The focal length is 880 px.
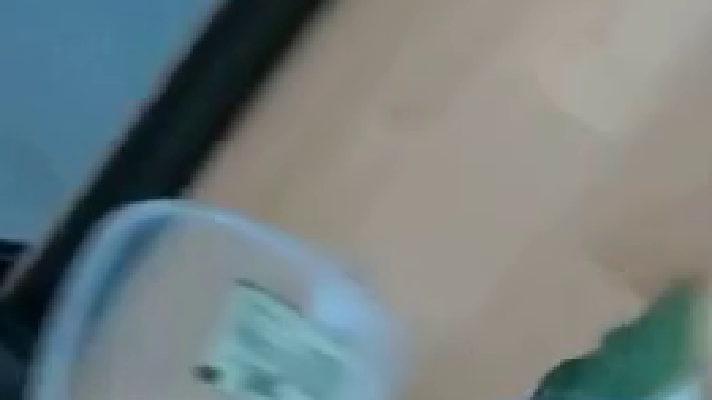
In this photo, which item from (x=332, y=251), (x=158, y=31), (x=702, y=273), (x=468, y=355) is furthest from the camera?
(x=158, y=31)

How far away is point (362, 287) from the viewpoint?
0.264m

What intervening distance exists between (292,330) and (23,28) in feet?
4.066

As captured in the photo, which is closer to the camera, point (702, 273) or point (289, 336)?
point (702, 273)

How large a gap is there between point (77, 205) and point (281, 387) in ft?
0.290

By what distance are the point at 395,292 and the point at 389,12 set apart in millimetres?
86

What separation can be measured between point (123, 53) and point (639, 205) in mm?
1156

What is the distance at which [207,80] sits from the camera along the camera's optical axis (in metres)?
0.278

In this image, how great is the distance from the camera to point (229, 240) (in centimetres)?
28.4

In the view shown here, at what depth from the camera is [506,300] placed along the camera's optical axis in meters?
0.247

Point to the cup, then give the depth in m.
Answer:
(213, 385), 0.275 m

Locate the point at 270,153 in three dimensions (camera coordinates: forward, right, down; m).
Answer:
(0.284, -0.026, -0.014)

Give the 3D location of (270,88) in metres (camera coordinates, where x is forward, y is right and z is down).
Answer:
(0.288, -0.027, -0.035)

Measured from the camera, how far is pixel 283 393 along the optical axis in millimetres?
263

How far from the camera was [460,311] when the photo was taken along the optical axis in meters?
0.251

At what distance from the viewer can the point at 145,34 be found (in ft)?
4.237

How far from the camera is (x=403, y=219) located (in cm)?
26.3

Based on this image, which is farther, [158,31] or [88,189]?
[158,31]
